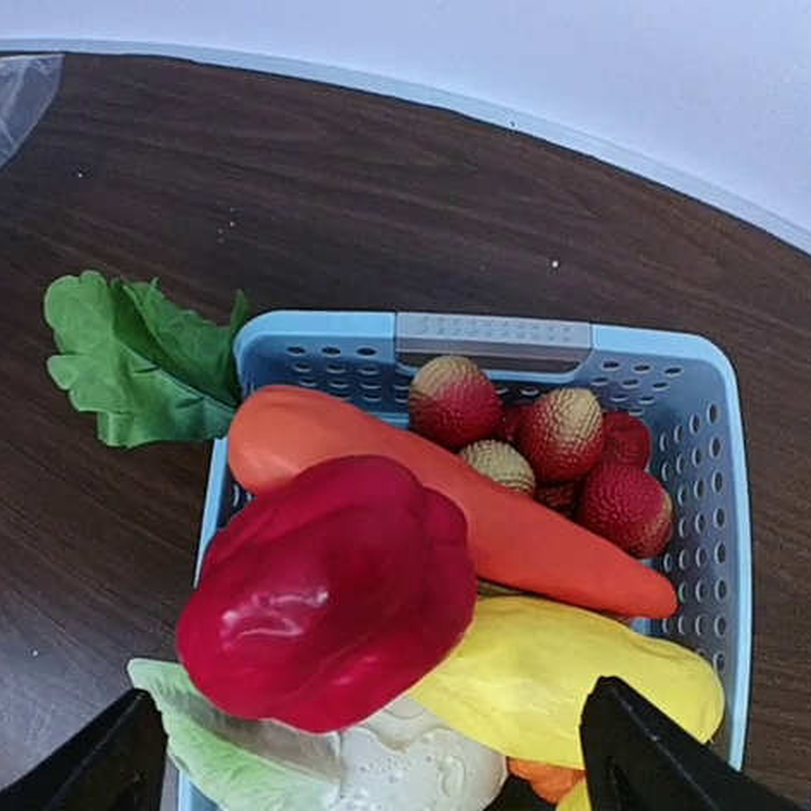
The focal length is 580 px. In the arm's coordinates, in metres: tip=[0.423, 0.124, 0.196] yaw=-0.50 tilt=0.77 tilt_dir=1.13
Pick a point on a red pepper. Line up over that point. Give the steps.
Red pepper: at (329, 593)
Where the gripper would land: (384, 682)
Gap right in the picture ~ -0.013 m
Gap up in the picture ~ 0.025 m
Picture right, in the arm's axes = (cos(yaw), sin(yaw)) = (cos(-0.50), sin(-0.50)) = (0.878, -0.479)
Picture up, in the arm's axes = (-sin(yaw), cos(yaw)) = (0.479, 0.878)
Move = gap right * picture right + gap up * picture up = -0.013 * (0.878, -0.479) + 0.025 * (0.479, 0.878) = (0.001, 0.028) m
New position = tip + move = (0.423, 0.124) + (0.001, 0.028) = (0.424, 0.152) m
Distance to move = sqrt(0.001**2 + 0.028**2) = 0.028 m
Lined up to begin with (within 0.02 m)? 0.028 >= 0.02, so no
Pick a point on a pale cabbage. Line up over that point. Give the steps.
Pale cabbage: at (397, 782)
Where the gripper would land: (384, 682)
Gap right in the picture ~ 0.003 m
Gap up in the picture ~ -0.044 m
Picture right, in the arm's axes = (cos(yaw), sin(yaw)) = (cos(-0.50), sin(-0.50)) = (0.878, -0.479)
Picture up, in the arm's axes = (-sin(yaw), cos(yaw)) = (0.479, 0.878)
Move = gap right * picture right + gap up * picture up = 0.003 * (0.878, -0.479) + (-0.044) * (0.479, 0.878) = (-0.018, -0.040) m
New position = tip + move = (0.423, 0.124) + (-0.018, -0.040) = (0.405, 0.084) m
Distance to move = sqrt((-0.018)**2 + (-0.040)**2) = 0.044 m
Lined up to begin with (within 0.02 m)? 0.044 >= 0.02, so no
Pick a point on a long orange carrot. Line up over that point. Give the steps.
Long orange carrot: at (526, 533)
Where the gripper would land: (384, 682)
Gap right in the picture ~ 0.048 m
Gap up in the picture ~ 0.044 m
Picture right, in the arm's axes = (cos(yaw), sin(yaw)) = (cos(-0.50), sin(-0.50)) = (0.878, -0.479)
Picture up, in the arm's axes = (-sin(yaw), cos(yaw)) = (0.479, 0.878)
Move = gap right * picture right + gap up * picture up = 0.048 * (0.878, -0.479) + 0.044 * (0.479, 0.878) = (0.063, 0.016) m
New position = tip + move = (0.423, 0.124) + (0.063, 0.016) = (0.486, 0.140) m
Distance to move = sqrt(0.063**2 + 0.016**2) = 0.065 m
Lined up to begin with (within 0.02 m)? 0.065 >= 0.02, so no
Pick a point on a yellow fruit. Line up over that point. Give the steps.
Yellow fruit: at (560, 670)
Where the gripper would land: (384, 682)
Gap right in the picture ~ 0.053 m
Gap up in the picture ~ -0.001 m
Picture right, in the arm's axes = (cos(yaw), sin(yaw)) = (cos(-0.50), sin(-0.50)) = (0.878, -0.479)
Picture up, in the arm's axes = (-sin(yaw), cos(yaw)) = (0.479, 0.878)
Move = gap right * picture right + gap up * picture up = 0.053 * (0.878, -0.479) + (-0.001) * (0.479, 0.878) = (0.046, -0.026) m
New position = tip + move = (0.423, 0.124) + (0.046, -0.026) = (0.469, 0.098) m
Distance to move = sqrt(0.046**2 + (-0.026)**2) = 0.053 m
Lined up to begin with (within 0.02 m)? 0.053 >= 0.02, so no
